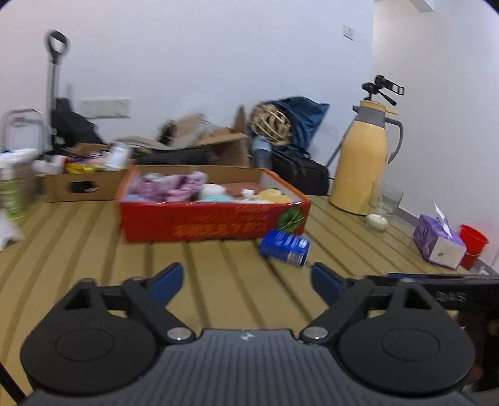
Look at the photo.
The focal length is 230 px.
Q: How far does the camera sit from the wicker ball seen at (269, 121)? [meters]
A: 0.974 meters
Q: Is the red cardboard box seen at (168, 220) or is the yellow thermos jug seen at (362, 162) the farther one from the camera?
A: the yellow thermos jug
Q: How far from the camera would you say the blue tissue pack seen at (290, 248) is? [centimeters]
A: 33.9 centimeters
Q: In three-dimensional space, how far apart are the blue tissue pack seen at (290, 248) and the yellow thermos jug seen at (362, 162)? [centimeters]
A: 35.0 centimeters
